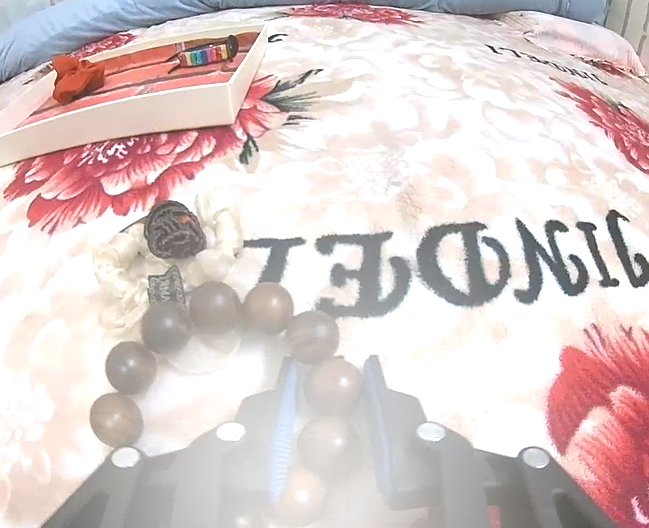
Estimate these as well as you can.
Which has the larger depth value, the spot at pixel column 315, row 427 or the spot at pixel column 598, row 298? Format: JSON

{"result": "spot at pixel column 598, row 298"}

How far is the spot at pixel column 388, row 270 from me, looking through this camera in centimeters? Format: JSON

{"result_cm": 15.4}

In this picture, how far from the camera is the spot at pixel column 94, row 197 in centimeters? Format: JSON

{"result_cm": 19.5}

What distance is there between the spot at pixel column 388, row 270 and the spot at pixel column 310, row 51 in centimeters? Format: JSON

{"result_cm": 34.4}

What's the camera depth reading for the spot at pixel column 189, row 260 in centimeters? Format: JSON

{"result_cm": 13.4}

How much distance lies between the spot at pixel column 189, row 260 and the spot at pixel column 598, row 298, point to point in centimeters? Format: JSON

{"result_cm": 19.2}

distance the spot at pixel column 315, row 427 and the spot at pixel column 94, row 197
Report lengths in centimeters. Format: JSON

{"result_cm": 20.3}

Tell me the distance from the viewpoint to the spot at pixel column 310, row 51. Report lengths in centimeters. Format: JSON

{"result_cm": 37.2}

